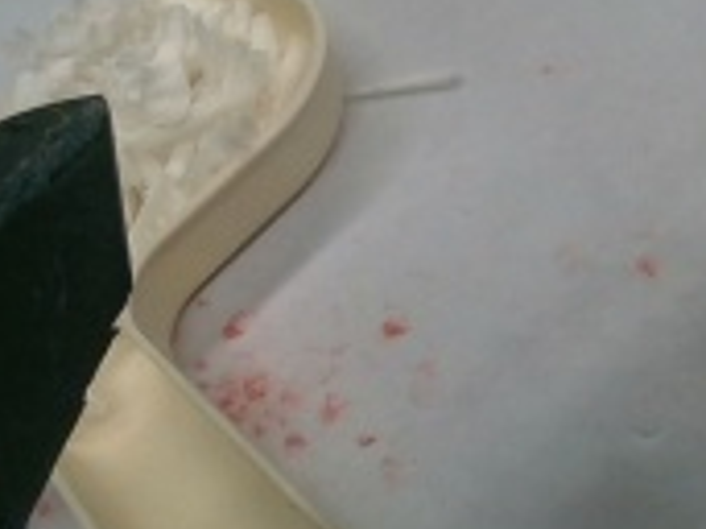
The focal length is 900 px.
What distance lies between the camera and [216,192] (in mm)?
174

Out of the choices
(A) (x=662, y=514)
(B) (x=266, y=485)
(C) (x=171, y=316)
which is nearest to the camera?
(A) (x=662, y=514)

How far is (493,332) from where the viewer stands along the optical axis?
15.5cm

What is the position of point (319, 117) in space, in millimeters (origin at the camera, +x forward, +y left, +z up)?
(183, 7, 30)

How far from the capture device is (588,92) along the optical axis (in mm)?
177

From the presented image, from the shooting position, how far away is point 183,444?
0.538 feet

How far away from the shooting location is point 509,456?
14.2 centimetres

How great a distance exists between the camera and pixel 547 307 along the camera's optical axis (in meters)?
0.15

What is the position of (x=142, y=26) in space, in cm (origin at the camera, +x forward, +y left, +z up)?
(20.3, 4.7, 5.4)

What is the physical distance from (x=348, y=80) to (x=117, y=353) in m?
0.08

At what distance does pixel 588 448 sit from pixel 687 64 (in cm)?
8.2

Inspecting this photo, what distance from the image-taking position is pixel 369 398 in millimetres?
156

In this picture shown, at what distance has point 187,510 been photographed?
0.513 ft

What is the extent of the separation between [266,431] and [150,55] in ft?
0.28

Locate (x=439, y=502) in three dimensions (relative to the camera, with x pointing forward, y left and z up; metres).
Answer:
(0.142, -0.014, -0.037)

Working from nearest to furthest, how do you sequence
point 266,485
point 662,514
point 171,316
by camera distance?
point 662,514
point 266,485
point 171,316

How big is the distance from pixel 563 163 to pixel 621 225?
0.062 feet

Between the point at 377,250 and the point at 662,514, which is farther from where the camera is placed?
the point at 377,250

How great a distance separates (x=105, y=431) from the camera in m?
0.17

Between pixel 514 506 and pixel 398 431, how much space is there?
0.02 meters

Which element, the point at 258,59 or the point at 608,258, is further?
the point at 258,59
